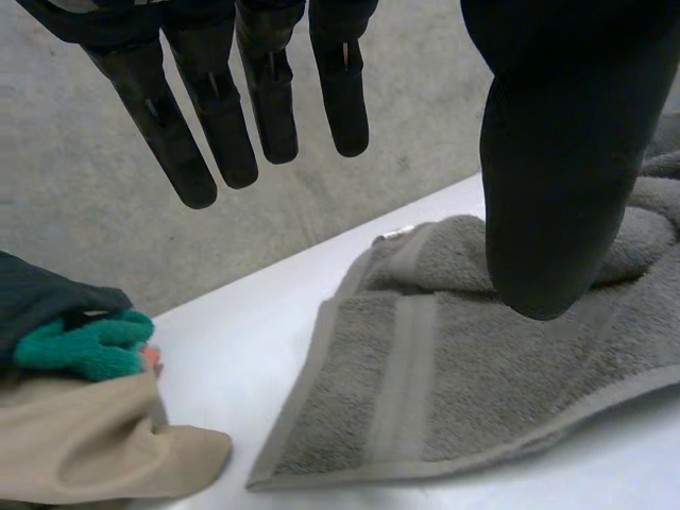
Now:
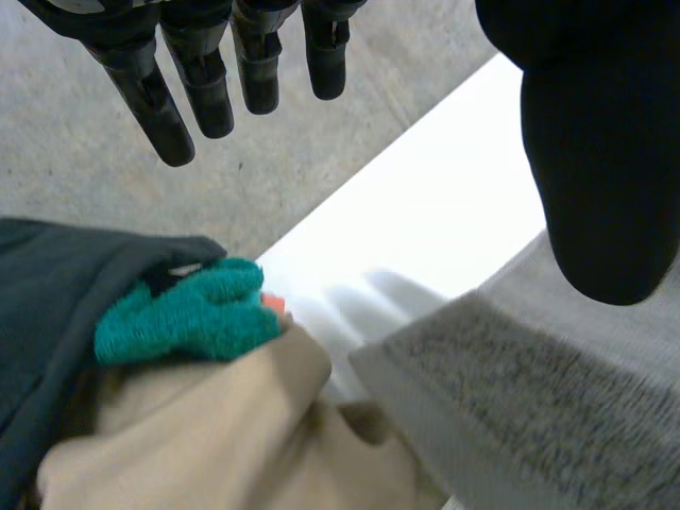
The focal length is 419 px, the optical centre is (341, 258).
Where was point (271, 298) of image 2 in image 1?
[151, 348]
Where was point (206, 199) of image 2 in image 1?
[135, 256]
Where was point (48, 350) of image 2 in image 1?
out of view
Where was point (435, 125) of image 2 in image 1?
[327, 252]
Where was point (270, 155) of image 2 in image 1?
[198, 237]
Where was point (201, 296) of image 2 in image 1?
[96, 337]
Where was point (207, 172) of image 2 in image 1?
[143, 236]
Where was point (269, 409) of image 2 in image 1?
[110, 411]
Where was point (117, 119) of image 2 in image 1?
[84, 178]
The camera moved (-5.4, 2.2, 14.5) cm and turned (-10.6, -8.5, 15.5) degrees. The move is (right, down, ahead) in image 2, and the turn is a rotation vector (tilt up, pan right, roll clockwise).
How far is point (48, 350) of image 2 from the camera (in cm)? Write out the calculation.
In image 1: out of view, so can't triangulate
Depth by eye: about 18.9 cm
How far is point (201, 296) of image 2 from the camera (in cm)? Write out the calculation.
In image 1: (96, 337)
Lens distortion: small
Without the rotation = (96, 337) rotated by (10.6, 8.5, -15.5) degrees = (195, 305)
Disparity in y = 305 - 296 = 9 px, too small to triangulate
Depth by eye: about 19.8 cm
